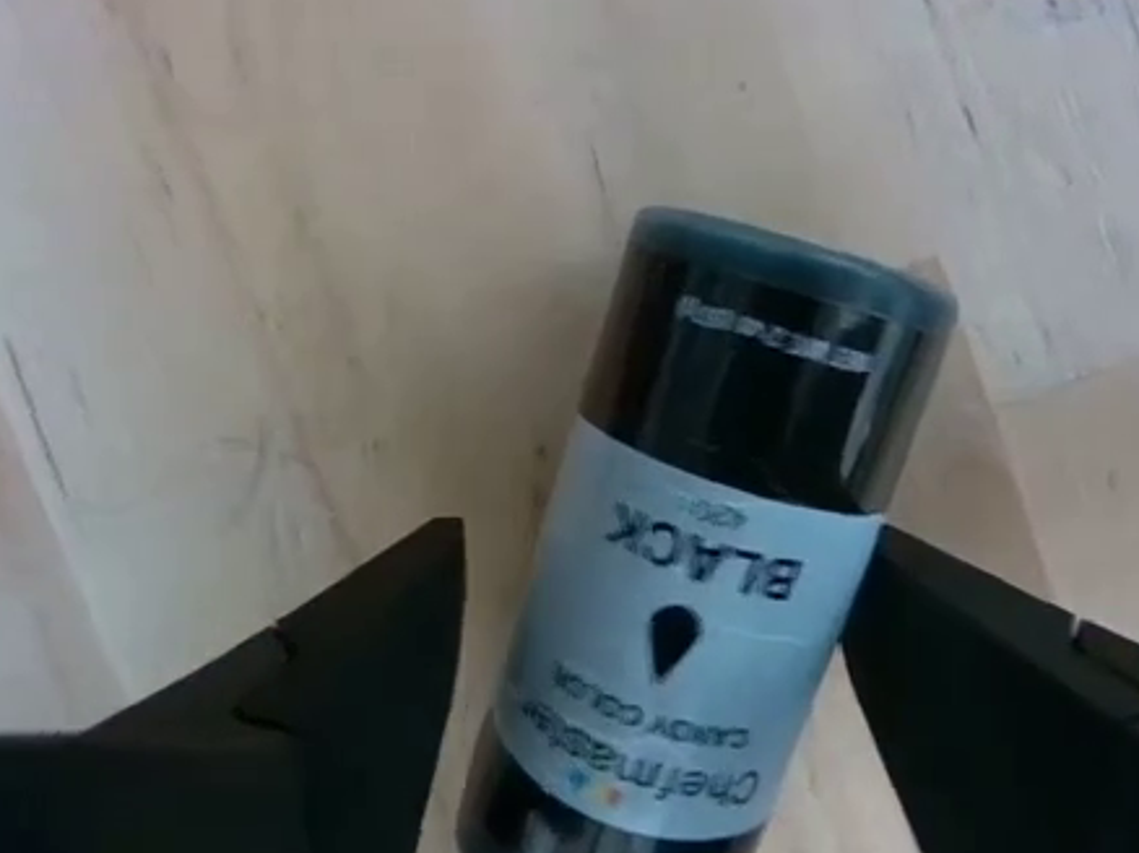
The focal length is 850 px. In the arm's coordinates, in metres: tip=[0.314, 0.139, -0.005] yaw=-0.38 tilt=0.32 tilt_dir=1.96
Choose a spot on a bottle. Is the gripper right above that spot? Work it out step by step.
Bottle: pixel (700, 568)
Where the gripper would land: (669, 560)
Offset right in the image ≈ 0.007 m
Offset up in the image ≈ 0.008 m
Image right, in the arm's axes = (cos(yaw), sin(yaw)) = (cos(-0.38), sin(-0.38)) = (0.929, -0.371)
Image up, in the arm's axes = (-sin(yaw), cos(yaw)) = (0.371, 0.929)
Move = offset right × image right + offset up × image up = 0.007 × (0.929, -0.371) + 0.008 × (0.371, 0.929) = (0.009, 0.005) m
Goal = tip + move = (0.314, 0.139) + (0.009, 0.005) = (0.323, 0.144) m
Distance to move = √(0.009² + 0.005²) = 0.010 m
Lined up (within 0.02 m)? 0.010 < 0.02, so yes
